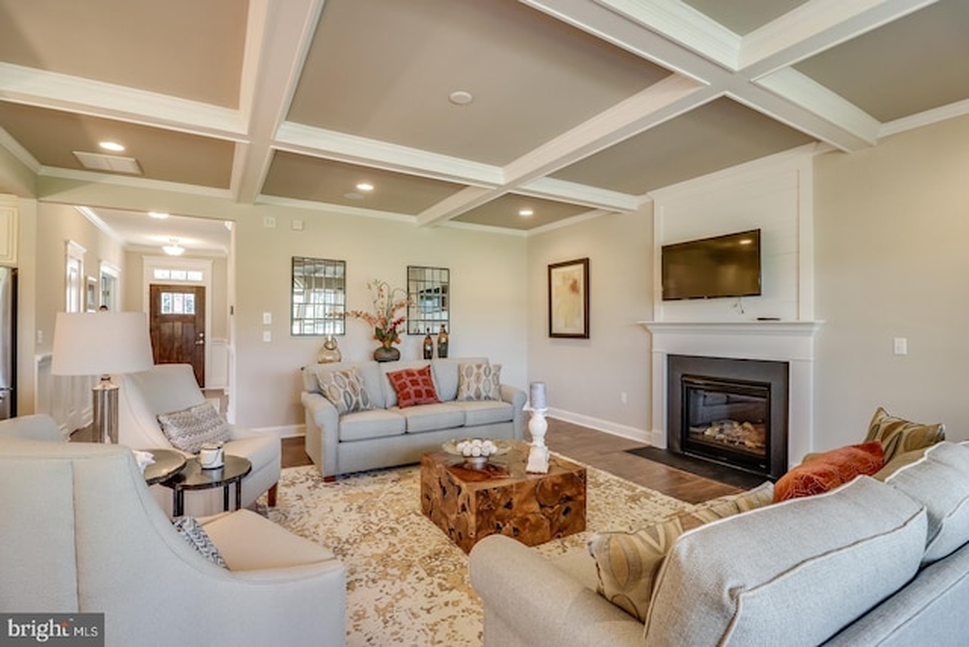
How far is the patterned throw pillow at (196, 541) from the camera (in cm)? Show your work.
Edges: (178, 516), (227, 568)
Real size ≈ 20.0 cm
Apparent size = √((227 - 178)² + (568 - 516)²) = 71 px
Focal length ≈ 480 px
Distance = focal length · real size / apparent size = 480 · 20.0 / 71 = 135.2 cm
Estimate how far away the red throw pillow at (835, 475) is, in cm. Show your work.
Edges: (774, 485), (884, 456)
Real size ≈ 35.2 cm
Apparent size = √((884 - 774)² + (485 - 456)²) = 114 px
Distance = focal length · real size / apparent size = 480 · 35.2 / 114 = 148.2 cm
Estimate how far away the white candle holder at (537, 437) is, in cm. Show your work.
Edges: (540, 408), (537, 474)
Real size ≈ 37.1 cm
Apparent size = √((540 - 537)² + (474 - 408)²) = 66 px
Distance = focal length · real size / apparent size = 480 · 37.1 / 66 = 269.8 cm
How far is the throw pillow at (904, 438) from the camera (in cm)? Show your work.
Edges: (871, 418), (945, 438)
Real size ≈ 27.5 cm
Apparent size = √((945 - 871)² + (438 - 418)²) = 77 px
Distance = focal length · real size / apparent size = 480 · 27.5 / 77 = 171.4 cm
